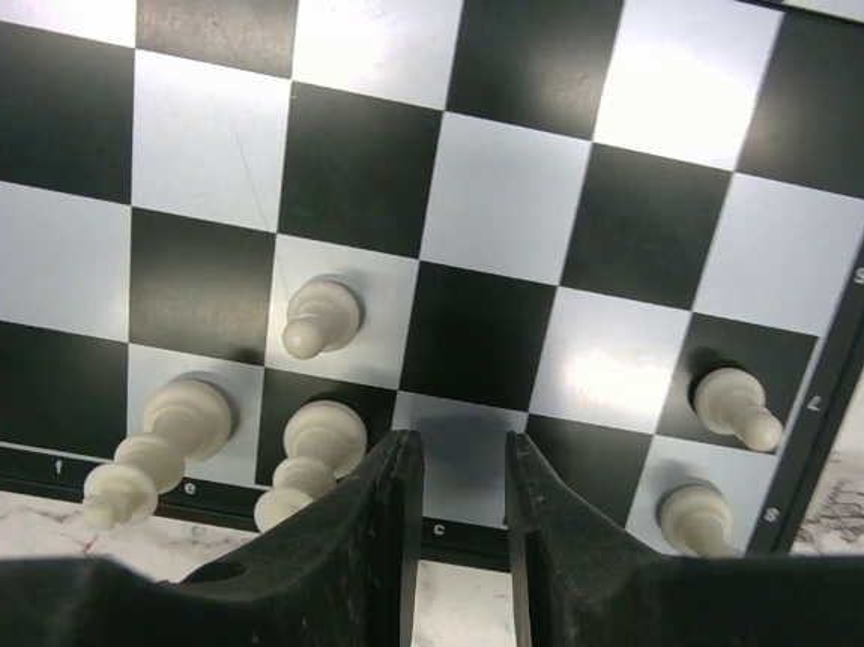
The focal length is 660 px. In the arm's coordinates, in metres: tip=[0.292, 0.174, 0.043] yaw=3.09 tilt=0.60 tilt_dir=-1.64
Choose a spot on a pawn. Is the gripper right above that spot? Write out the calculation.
Pawn: at (323, 311)
Spot straight below the gripper: (462, 432)
Error right in the picture: about -0.029 m
Error up in the picture: about 0.033 m
Picture right, in the arm's axes = (cos(yaw), sin(yaw)) = (cos(3.09), sin(3.09)) = (-0.999, 0.052)
Picture up, in the arm's axes = (-sin(yaw), cos(yaw)) = (-0.052, -0.999)
Move = error right * picture right + error up * picture up = -0.029 * (-0.999, 0.052) + 0.033 * (-0.052, -0.999) = (0.027, -0.034) m
Goal = tip + move = (0.292, 0.174) + (0.027, -0.034) = (0.319, 0.140) m
Distance to move = sqrt(0.027^2 + (-0.034)^2) = 0.043 m
Lined up (within 0.02 m)? 0.043 >= 0.02, so no
